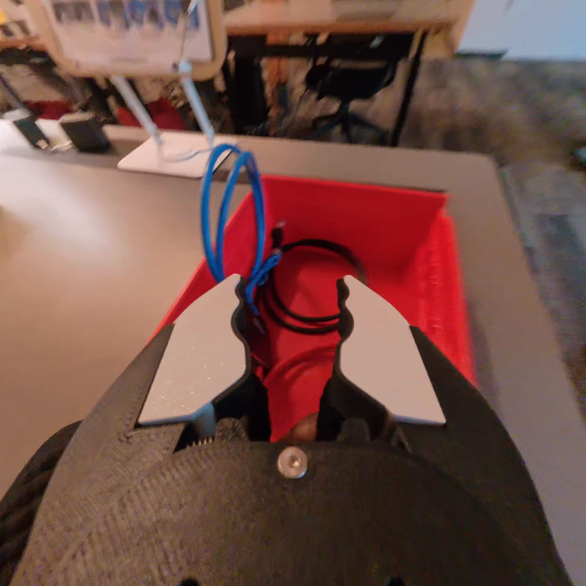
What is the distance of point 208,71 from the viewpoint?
0.39m

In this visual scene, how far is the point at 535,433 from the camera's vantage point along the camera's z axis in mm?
221

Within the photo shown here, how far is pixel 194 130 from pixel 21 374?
8.289 ft

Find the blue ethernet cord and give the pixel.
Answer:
[233, 203]

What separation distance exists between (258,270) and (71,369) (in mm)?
236

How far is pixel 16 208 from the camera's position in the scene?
46.2 centimetres

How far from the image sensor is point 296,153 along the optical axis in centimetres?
53.8

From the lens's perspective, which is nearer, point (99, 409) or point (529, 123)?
point (99, 409)

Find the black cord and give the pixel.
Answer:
(317, 317)

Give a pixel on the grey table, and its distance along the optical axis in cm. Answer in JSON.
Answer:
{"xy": [79, 253], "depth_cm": 38.4}

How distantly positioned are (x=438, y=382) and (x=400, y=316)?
3.1 centimetres

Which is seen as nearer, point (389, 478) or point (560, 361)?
point (389, 478)

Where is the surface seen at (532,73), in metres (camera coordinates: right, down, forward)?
(2.650, -2.430, 2.725)

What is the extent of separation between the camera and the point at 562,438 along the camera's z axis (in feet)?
0.71

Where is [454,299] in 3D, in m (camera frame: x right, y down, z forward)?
(0.125, 0.005, 0.191)

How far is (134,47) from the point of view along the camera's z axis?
0.39 meters

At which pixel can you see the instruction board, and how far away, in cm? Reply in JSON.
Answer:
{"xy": [171, 155], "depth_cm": 54.1}

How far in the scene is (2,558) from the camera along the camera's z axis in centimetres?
17.5

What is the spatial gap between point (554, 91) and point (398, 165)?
3.50 m

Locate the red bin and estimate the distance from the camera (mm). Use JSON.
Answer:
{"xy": [374, 222], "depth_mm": 294}

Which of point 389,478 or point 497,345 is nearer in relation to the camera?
point 389,478

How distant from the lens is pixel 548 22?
276.6 cm
